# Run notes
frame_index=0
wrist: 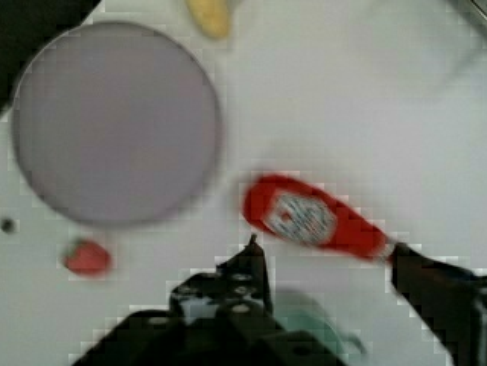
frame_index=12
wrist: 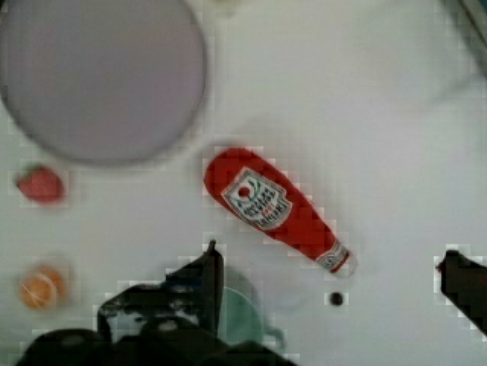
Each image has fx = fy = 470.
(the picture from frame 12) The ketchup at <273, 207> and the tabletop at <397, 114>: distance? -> Around 191 mm, point to point.
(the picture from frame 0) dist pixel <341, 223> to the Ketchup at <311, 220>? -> Looks like 36 mm.
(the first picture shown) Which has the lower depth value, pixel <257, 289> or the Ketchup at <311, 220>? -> The nearer one is pixel <257, 289>.
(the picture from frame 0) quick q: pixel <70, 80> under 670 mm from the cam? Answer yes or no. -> yes
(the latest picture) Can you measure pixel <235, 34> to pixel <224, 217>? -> Around 216 mm, point to point.
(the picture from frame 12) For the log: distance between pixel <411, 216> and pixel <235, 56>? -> Roughly 279 mm.
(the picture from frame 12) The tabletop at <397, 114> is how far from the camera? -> 559 mm from the camera.
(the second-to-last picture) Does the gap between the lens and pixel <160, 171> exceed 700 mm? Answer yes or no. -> no
